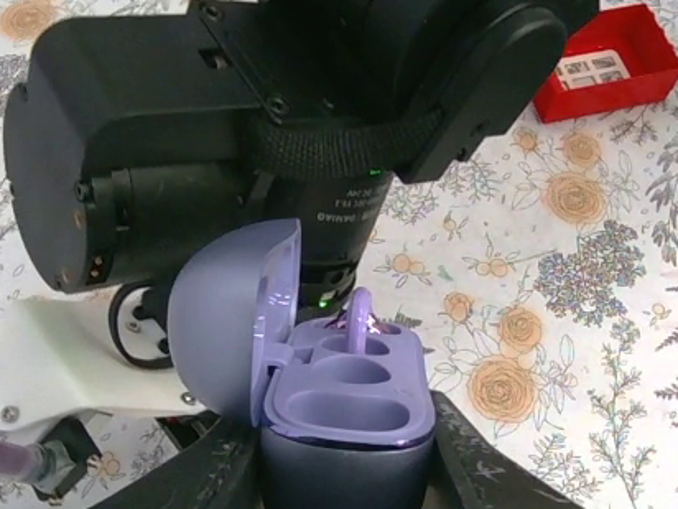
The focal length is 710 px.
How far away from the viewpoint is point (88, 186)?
0.557ft

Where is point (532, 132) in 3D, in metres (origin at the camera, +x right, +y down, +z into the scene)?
(0.135, -0.084, 0.498)

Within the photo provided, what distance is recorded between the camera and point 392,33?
0.580 feet

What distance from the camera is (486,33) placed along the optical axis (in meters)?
0.17

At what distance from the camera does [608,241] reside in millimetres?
456

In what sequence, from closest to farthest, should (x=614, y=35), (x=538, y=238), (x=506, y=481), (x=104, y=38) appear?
(x=506, y=481), (x=104, y=38), (x=538, y=238), (x=614, y=35)

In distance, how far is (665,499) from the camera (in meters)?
0.38

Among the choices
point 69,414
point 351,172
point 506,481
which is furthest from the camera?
point 69,414

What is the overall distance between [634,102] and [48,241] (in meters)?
0.44

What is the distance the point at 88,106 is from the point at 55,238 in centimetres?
4.0

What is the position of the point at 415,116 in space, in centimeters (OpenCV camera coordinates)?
(2.0, -3.6, 19.0)

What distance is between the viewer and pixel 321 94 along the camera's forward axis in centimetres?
19.3

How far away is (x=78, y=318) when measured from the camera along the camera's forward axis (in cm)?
25.5

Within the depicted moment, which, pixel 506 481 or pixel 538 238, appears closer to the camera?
pixel 506 481

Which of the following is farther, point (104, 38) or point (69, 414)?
point (69, 414)

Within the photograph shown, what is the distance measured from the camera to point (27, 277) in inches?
17.00

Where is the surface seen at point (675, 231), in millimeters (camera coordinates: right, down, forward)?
(222, -15, 462)

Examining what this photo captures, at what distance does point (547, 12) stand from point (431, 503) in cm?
12.2

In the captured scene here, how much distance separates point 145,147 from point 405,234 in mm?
298

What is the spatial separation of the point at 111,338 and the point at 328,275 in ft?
0.27

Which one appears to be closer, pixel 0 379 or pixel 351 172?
pixel 351 172

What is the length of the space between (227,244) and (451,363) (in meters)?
0.31

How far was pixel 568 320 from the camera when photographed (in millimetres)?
427
